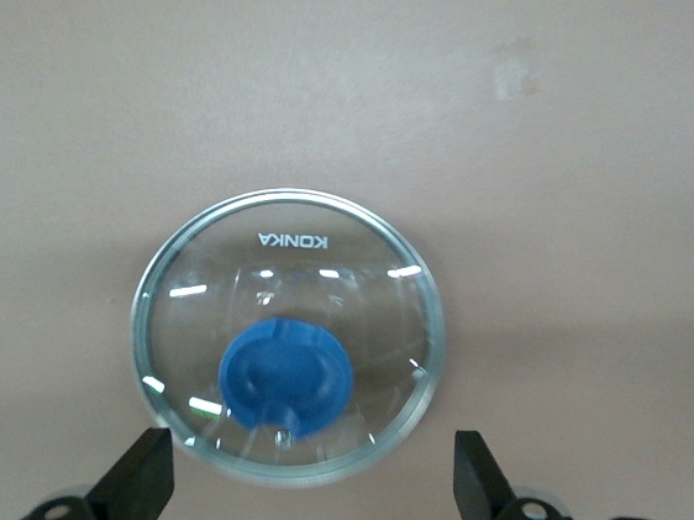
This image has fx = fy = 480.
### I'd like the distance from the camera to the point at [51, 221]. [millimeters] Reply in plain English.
About 257 mm from the camera.

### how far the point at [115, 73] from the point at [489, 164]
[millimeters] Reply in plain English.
approx 204 mm

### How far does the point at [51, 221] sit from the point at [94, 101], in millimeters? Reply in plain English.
About 69 mm.

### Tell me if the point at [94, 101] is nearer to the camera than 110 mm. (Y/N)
N

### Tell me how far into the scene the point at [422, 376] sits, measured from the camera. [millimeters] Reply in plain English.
It's about 285 mm away.

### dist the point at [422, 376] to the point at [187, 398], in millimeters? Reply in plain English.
It's about 140 mm.

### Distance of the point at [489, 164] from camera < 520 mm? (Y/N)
Y

